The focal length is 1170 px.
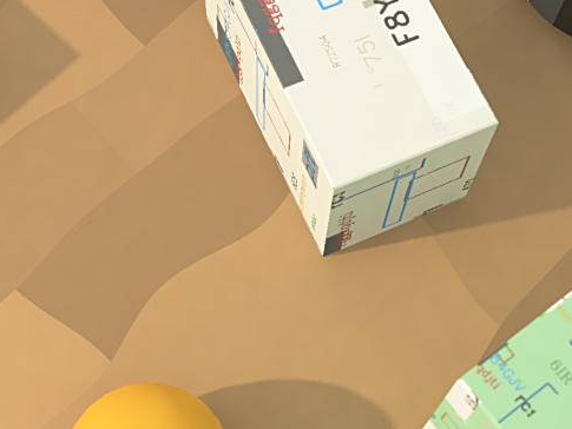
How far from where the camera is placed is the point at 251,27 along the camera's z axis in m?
0.437

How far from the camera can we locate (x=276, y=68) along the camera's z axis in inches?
16.84

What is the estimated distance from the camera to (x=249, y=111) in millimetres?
504

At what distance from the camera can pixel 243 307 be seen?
47.3 centimetres

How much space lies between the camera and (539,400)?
0.990 ft

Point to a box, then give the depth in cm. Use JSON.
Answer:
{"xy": [347, 77], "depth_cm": 42.7}

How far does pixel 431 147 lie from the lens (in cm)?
41.8

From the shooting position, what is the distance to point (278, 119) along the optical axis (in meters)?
0.455

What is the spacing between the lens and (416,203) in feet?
1.538

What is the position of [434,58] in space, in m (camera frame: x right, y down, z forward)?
(0.055, -0.057, 0.431)

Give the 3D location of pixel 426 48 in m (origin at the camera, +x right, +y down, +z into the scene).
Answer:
(0.052, -0.061, 0.432)
